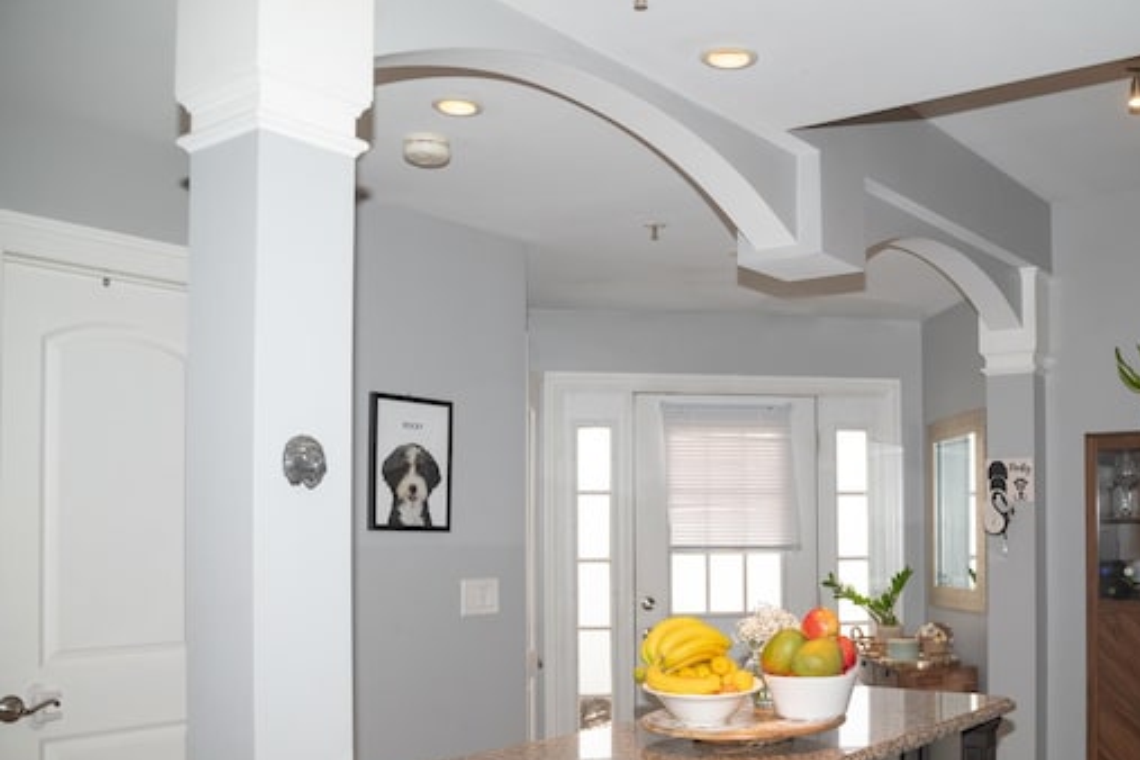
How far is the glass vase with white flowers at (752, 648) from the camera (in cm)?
289.3
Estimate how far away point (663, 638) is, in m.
2.688
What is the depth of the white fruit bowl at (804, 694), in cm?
274.0
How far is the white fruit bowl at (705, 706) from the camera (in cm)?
263.7
